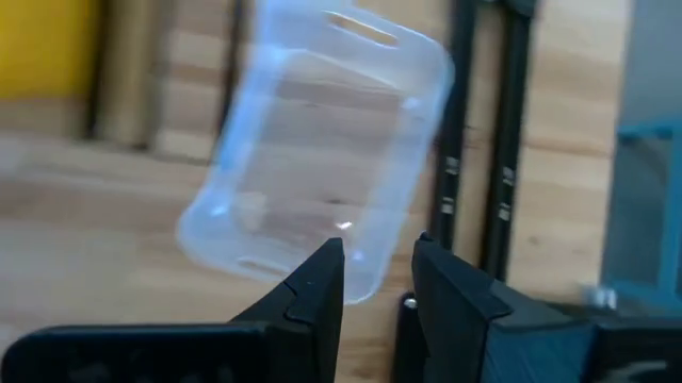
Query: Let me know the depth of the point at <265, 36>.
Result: approximately 31.8 centimetres
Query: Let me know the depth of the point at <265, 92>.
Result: approximately 31.8 centimetres
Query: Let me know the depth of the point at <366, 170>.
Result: approximately 33.1 centimetres
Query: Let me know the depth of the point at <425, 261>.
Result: approximately 9.0 centimetres
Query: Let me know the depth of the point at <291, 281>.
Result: approximately 7.3 centimetres
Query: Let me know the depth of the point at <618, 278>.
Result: approximately 119.3 centimetres
